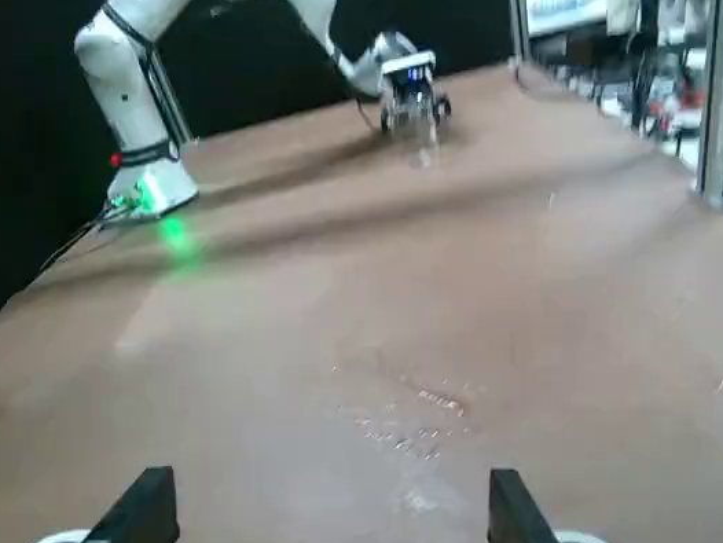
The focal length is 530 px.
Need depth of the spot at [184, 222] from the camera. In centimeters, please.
About 114.8 centimeters
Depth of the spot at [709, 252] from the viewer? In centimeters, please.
About 60.3 centimeters
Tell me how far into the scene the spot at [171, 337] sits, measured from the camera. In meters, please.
About 0.731 meters
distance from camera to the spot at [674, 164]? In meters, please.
About 0.823 meters
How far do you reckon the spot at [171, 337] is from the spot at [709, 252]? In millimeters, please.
About 683 millimeters
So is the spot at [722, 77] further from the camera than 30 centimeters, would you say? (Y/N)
Y
